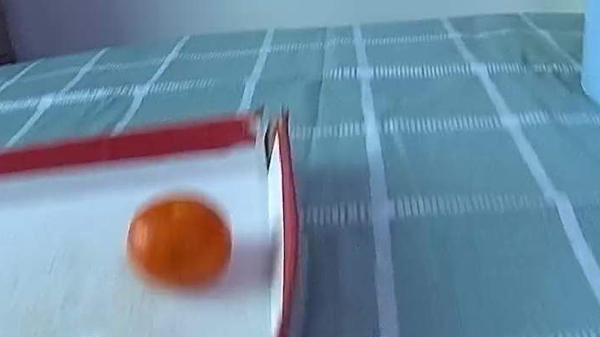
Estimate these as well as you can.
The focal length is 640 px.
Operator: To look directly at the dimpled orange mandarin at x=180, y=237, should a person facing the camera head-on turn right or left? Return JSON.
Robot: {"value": "right"}
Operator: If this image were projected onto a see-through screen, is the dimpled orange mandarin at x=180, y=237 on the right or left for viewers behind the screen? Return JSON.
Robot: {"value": "right"}
